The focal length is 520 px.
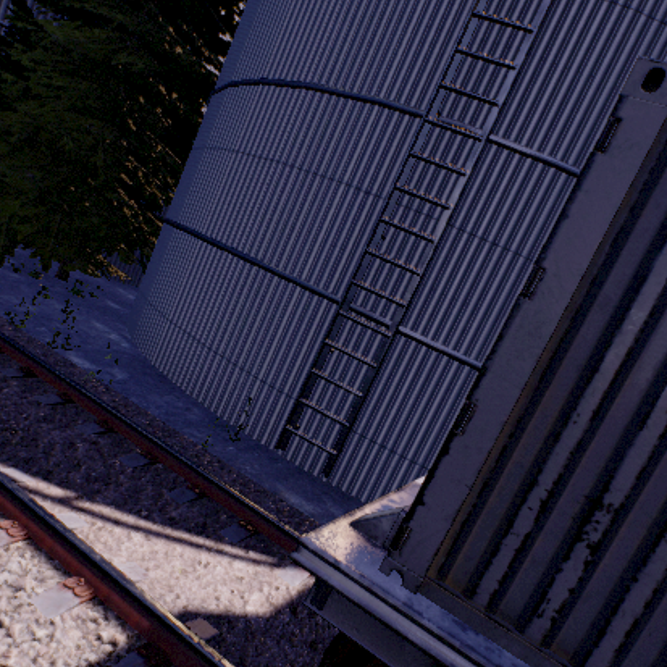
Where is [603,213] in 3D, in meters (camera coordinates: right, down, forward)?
(1.20, -0.52, 2.34)

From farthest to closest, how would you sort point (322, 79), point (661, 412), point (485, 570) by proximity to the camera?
point (322, 79) > point (485, 570) > point (661, 412)

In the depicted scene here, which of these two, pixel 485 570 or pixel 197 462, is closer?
pixel 485 570

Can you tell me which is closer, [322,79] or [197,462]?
[197,462]

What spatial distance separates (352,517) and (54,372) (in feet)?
18.2

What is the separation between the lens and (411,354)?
8170 mm

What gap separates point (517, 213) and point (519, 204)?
14 centimetres

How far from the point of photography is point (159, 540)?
4.57 m

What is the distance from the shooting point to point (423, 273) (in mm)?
7869

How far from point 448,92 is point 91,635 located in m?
8.29

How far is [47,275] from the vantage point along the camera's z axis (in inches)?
604

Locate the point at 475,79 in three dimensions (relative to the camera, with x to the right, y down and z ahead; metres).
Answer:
(2.14, -3.70, 8.22)

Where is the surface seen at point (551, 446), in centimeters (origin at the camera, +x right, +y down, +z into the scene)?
(102, 53, 232)

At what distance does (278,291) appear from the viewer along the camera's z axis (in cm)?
920

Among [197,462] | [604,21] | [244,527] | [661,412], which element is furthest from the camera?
[604,21]

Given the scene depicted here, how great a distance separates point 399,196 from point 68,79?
9566 millimetres

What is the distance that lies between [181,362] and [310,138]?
4.75 m

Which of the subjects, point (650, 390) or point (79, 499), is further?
point (79, 499)

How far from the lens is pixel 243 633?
3772 mm

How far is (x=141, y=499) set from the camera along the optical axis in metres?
5.14

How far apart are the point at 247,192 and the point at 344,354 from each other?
377 centimetres

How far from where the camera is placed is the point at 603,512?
7.17 feet

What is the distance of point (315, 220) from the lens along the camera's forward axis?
906 centimetres
